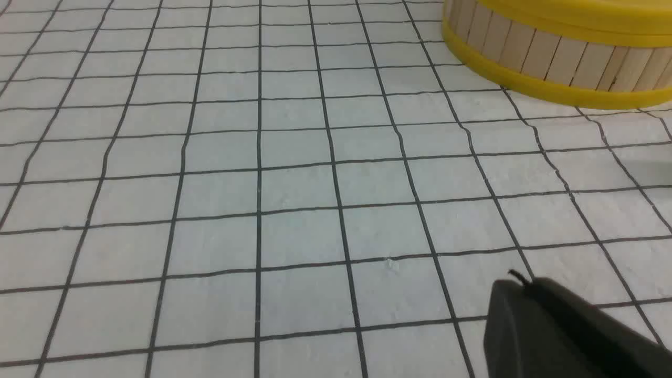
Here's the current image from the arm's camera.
How much extra distance from the camera does point (365,181) have compared with point (482,307)? (Unit: inches) Tell me briefly. -> 2.4 inches.
How much extra distance from the camera does point (14,80) have compared with point (269,187)? (Unit: inches) Tell me briefly. -> 2.8 inches.
How much extra distance from the camera does point (376,72) have compared with point (422,226)? (Unit: inches) Tell me briefly. -> 4.5 inches.
Are the camera and point (351,317) separated by more than 6 inches? Reply YES or NO. -> YES.
Say how far point (376,72) is from point (14,80). (Unit: inches) Answer in a sentence. -> That's roughly 11.1 inches.
